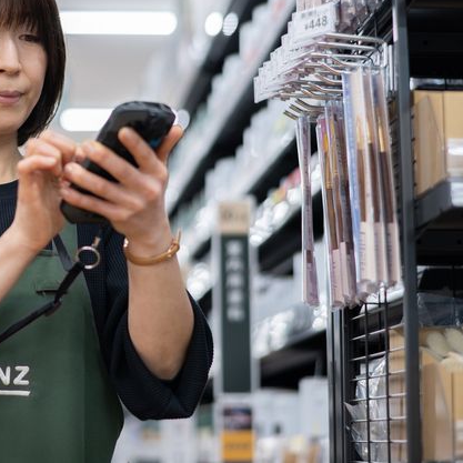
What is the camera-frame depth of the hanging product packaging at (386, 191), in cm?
245.6
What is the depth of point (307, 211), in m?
2.653
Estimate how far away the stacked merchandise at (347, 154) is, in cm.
252.1
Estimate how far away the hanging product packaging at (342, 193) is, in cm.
252.6
